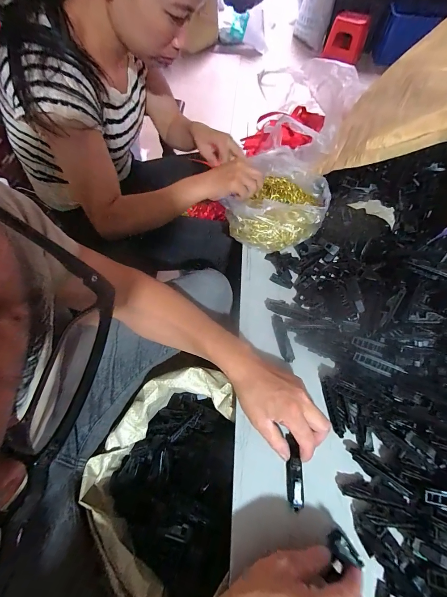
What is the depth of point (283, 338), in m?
0.465
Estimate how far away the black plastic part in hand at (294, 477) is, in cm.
36.3
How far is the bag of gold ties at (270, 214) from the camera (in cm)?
55.3
